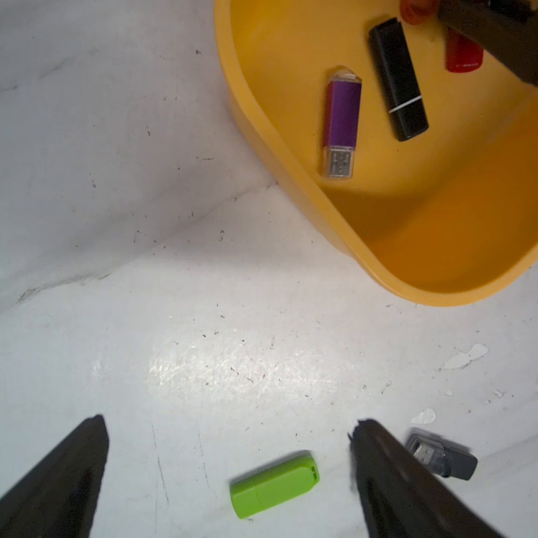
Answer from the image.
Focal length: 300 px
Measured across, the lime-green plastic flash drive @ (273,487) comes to 0.9 inches.
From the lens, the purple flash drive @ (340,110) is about 6.3 inches away.
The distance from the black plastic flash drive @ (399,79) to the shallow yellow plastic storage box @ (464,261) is 3.7 inches.
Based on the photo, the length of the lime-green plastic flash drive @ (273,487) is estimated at 2.3 inches.
